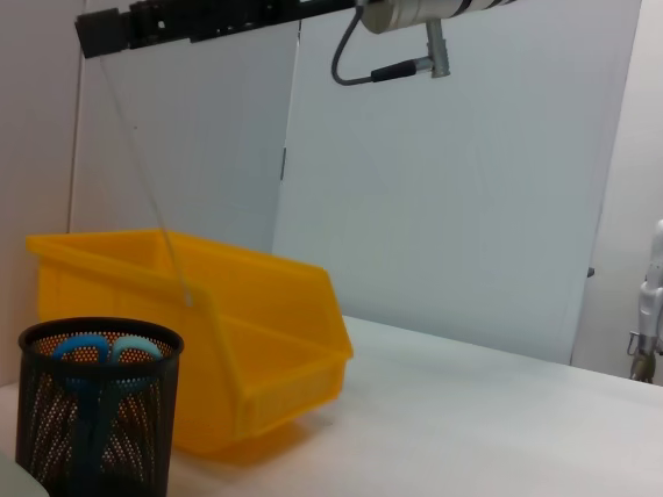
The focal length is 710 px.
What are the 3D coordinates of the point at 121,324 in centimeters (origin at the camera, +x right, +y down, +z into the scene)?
(-12.2, 4.4, 41.1)

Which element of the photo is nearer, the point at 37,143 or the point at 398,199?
the point at 37,143

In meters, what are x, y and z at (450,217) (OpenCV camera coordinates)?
(0.148, -0.038, 0.887)

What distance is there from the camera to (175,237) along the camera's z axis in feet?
2.079

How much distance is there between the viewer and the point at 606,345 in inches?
100.21

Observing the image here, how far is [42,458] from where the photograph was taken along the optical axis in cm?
34.4

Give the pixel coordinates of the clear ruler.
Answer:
[143,175]

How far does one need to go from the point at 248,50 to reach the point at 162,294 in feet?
1.431

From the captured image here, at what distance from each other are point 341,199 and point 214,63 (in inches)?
10.21

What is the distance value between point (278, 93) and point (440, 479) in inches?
22.15

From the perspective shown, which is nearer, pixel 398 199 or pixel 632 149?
pixel 398 199

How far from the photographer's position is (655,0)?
240.3 centimetres

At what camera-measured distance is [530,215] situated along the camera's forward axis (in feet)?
2.808

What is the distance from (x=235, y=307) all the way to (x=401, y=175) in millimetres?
376

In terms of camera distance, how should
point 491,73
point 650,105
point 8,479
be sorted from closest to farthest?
point 8,479
point 491,73
point 650,105

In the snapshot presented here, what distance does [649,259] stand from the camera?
2.455 m

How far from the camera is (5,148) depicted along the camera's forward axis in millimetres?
515

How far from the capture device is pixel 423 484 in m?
0.485
